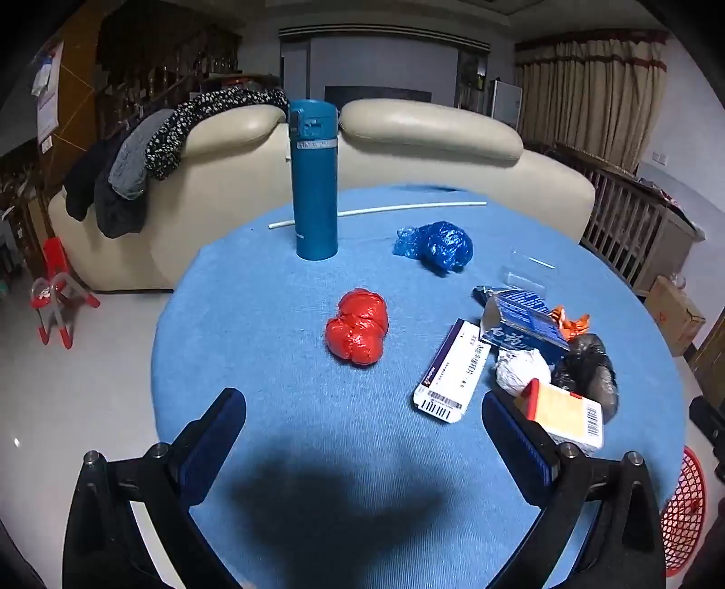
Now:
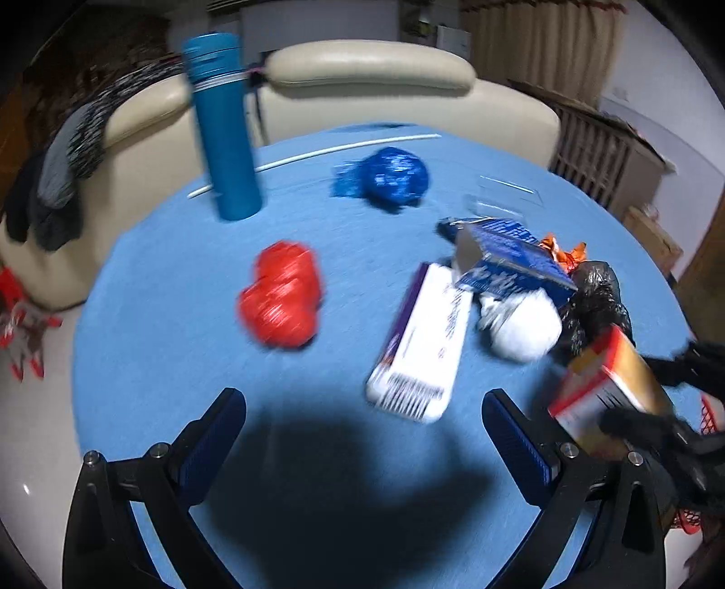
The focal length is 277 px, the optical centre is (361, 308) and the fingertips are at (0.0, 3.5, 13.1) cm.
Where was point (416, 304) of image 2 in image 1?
[450, 348]
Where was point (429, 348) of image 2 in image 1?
[455, 379]
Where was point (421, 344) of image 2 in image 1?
[450, 375]
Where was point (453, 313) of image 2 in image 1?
[475, 358]
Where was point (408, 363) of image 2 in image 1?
[440, 386]
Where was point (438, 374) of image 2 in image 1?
[459, 396]
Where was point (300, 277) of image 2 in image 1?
[374, 319]
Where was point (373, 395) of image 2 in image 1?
[417, 401]
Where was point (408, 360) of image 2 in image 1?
[440, 385]
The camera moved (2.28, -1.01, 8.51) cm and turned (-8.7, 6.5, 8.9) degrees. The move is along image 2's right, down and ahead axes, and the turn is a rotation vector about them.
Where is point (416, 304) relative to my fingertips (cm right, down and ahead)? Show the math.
Match in image 1: (450, 348)
Lens distortion: too large to triangulate
Depth by eye ≈ 18.4 cm
Right of the camera = (x - centre x) × depth / focal length = (416 - 361) × 18.4 / 277 = 3.7 cm
Down from the camera = (y - centre y) × depth / focal length = (304 - 308) × 18.4 / 277 = -0.3 cm
From the fingertips = (right, down, depth) - fingertips = (3.7, -0.3, 18.4) - (0.0, 3.5, 13.1) = (3.7, -3.8, 5.3) cm
Would closing now pinch that exact spot? no
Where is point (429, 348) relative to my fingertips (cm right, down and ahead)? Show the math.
Match in image 1: (455, 379)
Lens distortion: too large to triangulate
Depth by eye ≈ 16.2 cm
Right of the camera = (x - centre x) × depth / focal length = (429 - 361) × 16.2 / 277 = 4.0 cm
Down from the camera = (y - centre y) × depth / focal length = (348 - 308) × 16.2 / 277 = 2.3 cm
From the fingertips = (right, down, depth) - fingertips = (4.0, 2.3, 16.2) - (0.0, 3.5, 13.1) = (4.0, -1.2, 3.1) cm
Would closing now pinch that exact spot? no
